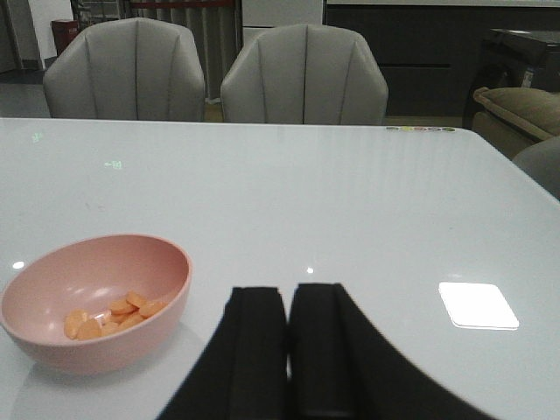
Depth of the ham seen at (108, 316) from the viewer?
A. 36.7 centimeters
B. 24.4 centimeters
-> A.
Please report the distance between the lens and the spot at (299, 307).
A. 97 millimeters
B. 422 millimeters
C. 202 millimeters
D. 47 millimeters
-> A.
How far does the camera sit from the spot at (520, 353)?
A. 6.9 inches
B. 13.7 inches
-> B.
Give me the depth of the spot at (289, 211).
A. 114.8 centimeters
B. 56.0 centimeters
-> B.
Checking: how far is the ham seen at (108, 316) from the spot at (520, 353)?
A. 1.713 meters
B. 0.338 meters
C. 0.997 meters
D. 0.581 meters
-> B.
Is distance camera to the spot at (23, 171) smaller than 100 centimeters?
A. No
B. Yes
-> B.
